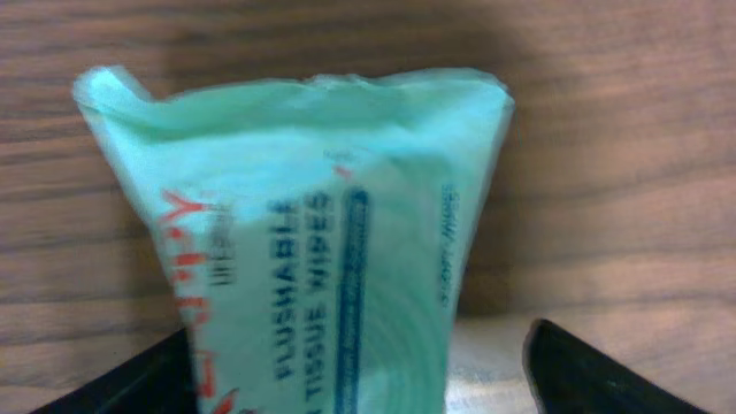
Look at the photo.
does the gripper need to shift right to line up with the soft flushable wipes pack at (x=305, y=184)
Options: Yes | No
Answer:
No
